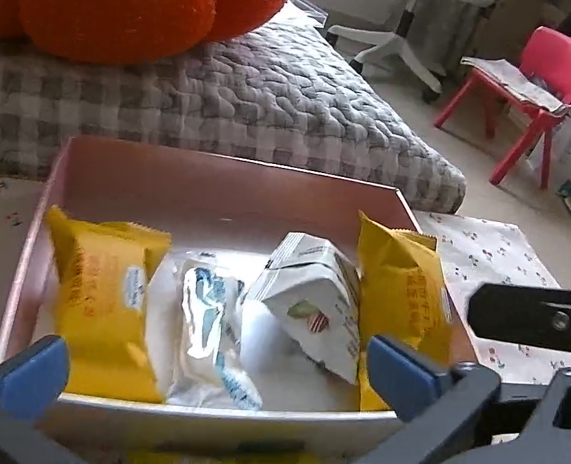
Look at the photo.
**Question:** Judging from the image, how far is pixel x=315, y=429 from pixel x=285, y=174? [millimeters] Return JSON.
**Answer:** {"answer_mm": 196}

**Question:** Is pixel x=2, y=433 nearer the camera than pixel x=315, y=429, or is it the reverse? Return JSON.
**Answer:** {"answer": "pixel x=2, y=433"}

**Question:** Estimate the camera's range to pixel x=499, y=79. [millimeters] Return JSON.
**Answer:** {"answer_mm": 1364}

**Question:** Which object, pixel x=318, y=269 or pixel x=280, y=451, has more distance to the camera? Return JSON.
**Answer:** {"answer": "pixel x=318, y=269"}

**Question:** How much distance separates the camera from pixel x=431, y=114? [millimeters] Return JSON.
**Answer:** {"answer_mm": 1694}

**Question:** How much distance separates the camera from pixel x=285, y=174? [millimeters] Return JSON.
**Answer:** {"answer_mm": 352}

